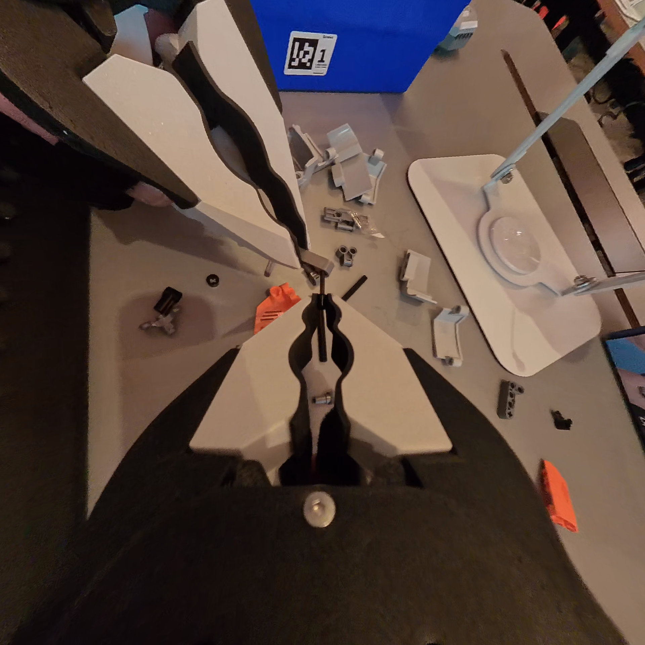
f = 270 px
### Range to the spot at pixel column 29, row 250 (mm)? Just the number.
131

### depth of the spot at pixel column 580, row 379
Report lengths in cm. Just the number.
25.6

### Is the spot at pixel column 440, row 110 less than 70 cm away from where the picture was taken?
Yep.

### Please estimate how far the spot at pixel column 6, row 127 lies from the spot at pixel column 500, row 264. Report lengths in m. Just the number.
0.356

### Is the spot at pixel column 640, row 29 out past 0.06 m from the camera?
Yep.

